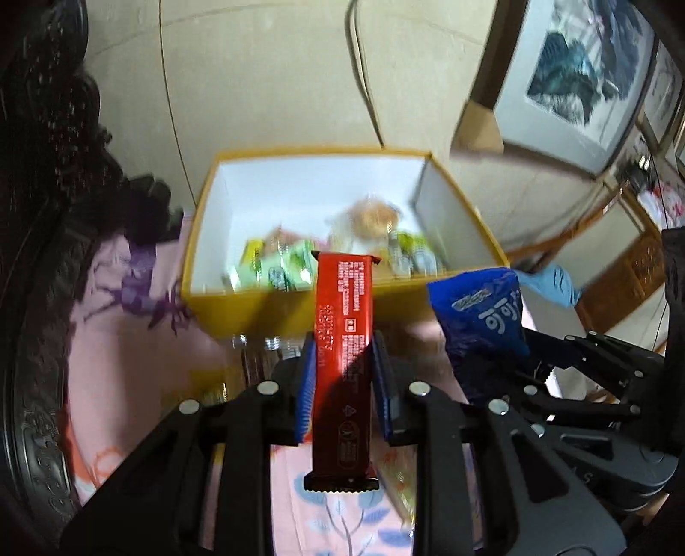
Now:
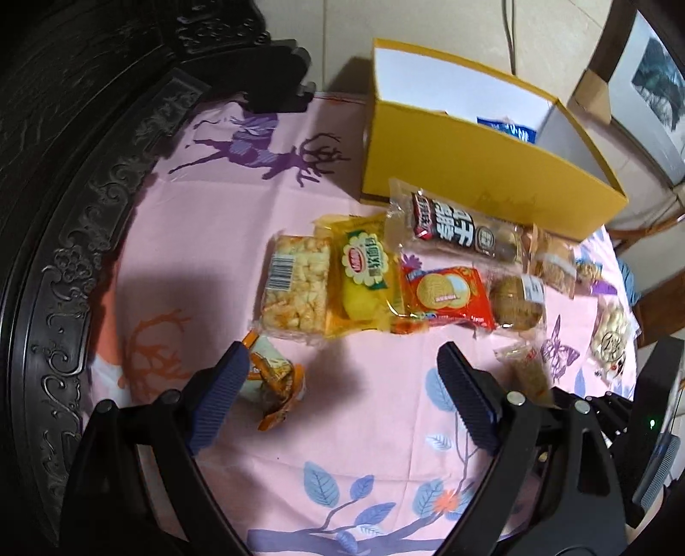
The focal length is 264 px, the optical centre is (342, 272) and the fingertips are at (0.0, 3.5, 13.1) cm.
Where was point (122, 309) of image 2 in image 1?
[82, 445]
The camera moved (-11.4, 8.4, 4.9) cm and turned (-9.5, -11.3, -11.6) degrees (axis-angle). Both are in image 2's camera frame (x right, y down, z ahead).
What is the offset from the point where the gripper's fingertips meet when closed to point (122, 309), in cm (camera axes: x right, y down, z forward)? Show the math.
Same point in image 1: (82, 445)
Lens distortion: too large to triangulate
Depth by eye ~ 18.6 cm
Right of the camera ~ -21.1 cm
Down from the camera ~ 3.5 cm
Offset = (right, down, depth) - fingertips = (-21.1, 3.5, 18.6) - (0.0, 3.5, 13.1) = (-21.1, 0.0, 5.5) cm
Would the fingertips close on that exact spot? no
